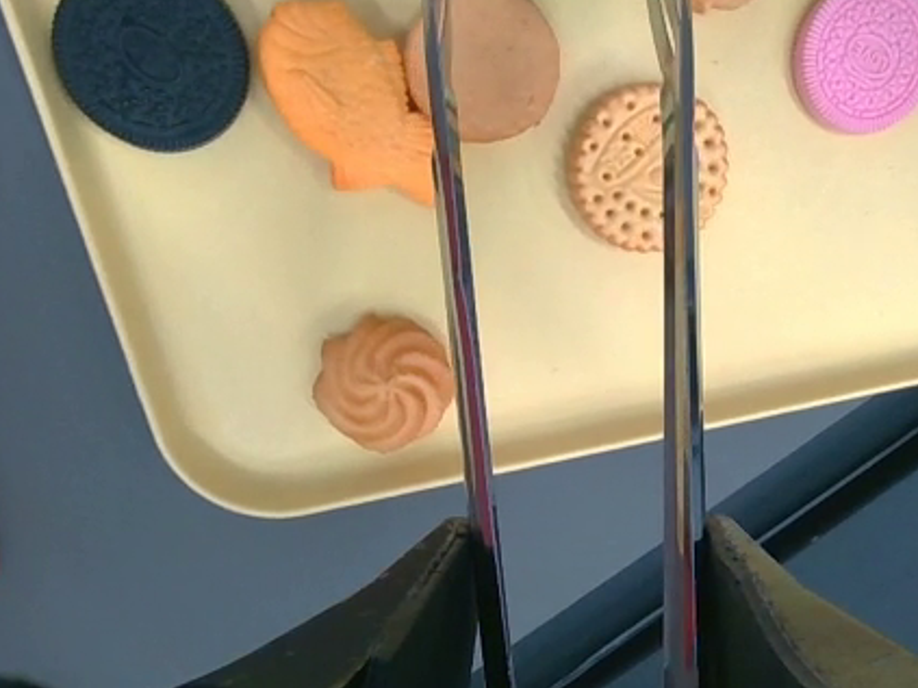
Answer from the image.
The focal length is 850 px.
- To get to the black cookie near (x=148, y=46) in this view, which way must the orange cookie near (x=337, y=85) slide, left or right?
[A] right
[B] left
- B
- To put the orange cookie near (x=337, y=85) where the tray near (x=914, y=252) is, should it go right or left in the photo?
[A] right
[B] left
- A
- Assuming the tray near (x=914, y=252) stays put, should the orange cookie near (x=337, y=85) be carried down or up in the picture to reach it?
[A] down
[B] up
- A
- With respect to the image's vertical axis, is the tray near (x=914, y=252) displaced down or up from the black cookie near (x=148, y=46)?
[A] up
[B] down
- B
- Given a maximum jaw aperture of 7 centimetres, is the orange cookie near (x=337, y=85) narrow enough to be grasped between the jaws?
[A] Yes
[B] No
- A
